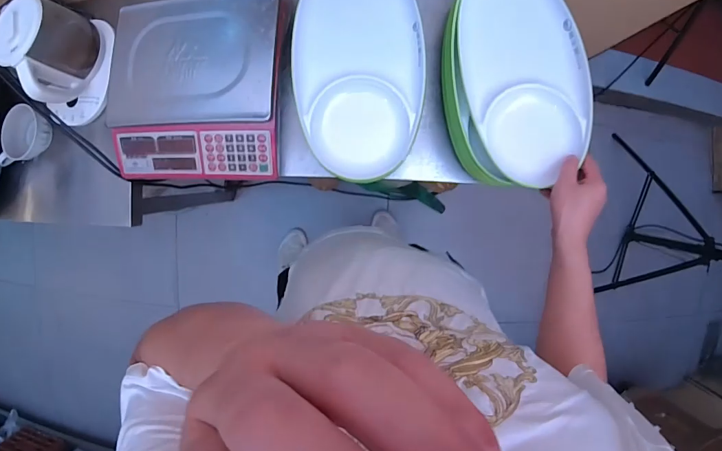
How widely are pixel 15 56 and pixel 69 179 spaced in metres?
0.52

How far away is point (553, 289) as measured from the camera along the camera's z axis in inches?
19.65

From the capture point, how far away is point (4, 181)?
71.6cm

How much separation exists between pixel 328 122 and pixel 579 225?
373 mm

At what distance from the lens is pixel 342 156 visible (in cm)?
60.3

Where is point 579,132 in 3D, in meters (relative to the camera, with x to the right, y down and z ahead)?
(0.318, -0.135, 0.548)

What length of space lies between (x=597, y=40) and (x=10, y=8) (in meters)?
1.26

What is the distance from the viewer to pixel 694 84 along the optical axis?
1.31m

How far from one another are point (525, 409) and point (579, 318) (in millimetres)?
280

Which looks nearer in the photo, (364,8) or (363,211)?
(364,8)

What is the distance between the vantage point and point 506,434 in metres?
0.22

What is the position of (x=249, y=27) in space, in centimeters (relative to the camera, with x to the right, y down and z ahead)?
(-17.5, -31.1, 59.8)

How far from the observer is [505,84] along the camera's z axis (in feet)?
1.86

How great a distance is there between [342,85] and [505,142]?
251mm

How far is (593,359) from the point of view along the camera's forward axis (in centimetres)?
44.1

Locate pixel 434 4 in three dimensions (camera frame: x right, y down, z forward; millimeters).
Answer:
(139, -415, 710)

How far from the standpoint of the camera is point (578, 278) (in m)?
0.47

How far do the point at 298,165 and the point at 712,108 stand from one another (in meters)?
1.89

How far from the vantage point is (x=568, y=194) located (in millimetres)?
507
